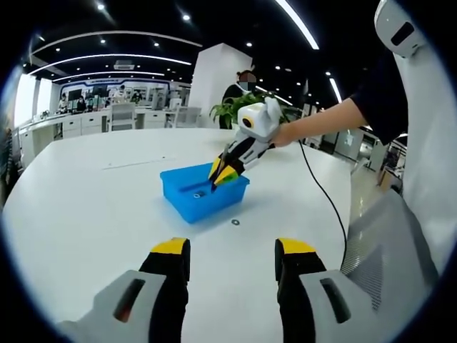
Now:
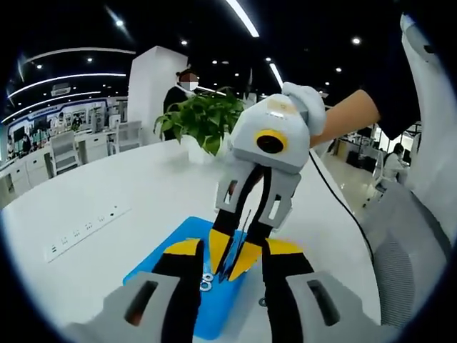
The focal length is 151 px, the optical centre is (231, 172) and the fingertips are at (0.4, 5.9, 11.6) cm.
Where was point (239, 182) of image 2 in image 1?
[237, 142]
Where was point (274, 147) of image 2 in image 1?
[248, 125]
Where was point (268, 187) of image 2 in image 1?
[250, 146]
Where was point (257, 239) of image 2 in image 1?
[235, 166]
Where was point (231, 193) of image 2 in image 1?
[232, 145]
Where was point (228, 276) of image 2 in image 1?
[215, 179]
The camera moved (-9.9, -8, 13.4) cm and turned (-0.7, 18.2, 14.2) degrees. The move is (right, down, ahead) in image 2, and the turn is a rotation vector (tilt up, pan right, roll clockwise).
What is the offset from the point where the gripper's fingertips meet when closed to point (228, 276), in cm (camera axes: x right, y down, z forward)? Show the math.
Match in image 1: (215, 179)
Lens distortion: too large to triangulate
Estimated depth ≈ 12.5 cm
Right of the camera ≈ -0.3 cm
Down from the camera ≈ 10.5 cm
From the fingertips = (right, down, depth) − fingertips = (-0.3, 10.5, 12.5) − (0.4, 5.9, 11.6) = (-0.7, 4.6, 0.9) cm
Is that point where the fingertips would close? no
